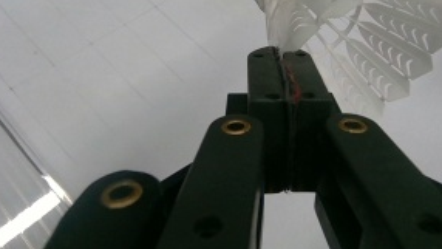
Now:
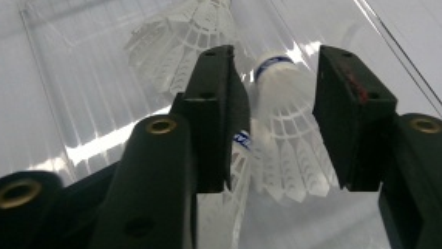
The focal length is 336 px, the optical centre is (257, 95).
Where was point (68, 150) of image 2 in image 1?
out of view
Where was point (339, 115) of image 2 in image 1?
on the gripper
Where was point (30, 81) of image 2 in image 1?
out of view
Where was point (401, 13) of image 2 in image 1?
[139, 75]
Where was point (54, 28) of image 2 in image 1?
out of view
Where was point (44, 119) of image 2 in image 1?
out of view
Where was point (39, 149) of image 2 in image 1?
out of view
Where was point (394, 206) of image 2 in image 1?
on the gripper
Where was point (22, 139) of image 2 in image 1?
out of view
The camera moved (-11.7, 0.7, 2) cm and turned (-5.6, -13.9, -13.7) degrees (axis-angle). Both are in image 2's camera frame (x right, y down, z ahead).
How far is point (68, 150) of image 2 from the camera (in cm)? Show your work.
Same point in image 1: out of view, so can't triangulate
Estimated depth ≈ 18.6 cm
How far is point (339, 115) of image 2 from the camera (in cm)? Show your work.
Same point in image 1: it moves with the camera, so can't triangulate
Estimated depth ≈ 9.4 cm
